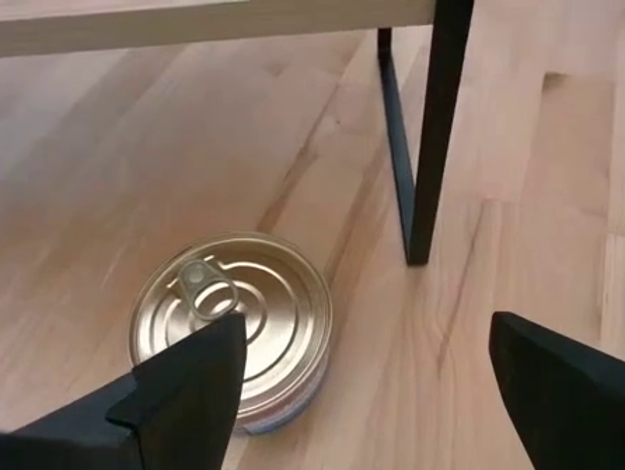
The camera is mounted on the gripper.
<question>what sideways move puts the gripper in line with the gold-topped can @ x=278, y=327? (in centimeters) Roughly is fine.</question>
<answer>Probably 3 centimeters to the left.</answer>
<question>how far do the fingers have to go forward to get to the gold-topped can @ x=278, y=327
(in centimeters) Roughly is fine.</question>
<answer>It's 8 centimeters.</answer>
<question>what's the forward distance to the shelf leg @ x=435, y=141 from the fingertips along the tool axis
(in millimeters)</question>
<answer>84 millimeters more.</answer>
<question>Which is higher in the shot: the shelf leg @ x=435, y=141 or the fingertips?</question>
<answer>The shelf leg @ x=435, y=141 is higher in the shot.</answer>
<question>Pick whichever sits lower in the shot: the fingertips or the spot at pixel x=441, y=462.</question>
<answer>In the shot, the spot at pixel x=441, y=462 appears lower than the fingertips.</answer>
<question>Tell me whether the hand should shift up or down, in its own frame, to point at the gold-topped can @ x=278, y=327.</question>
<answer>You'd move down.</answer>
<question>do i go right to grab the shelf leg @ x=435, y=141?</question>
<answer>Yes.</answer>
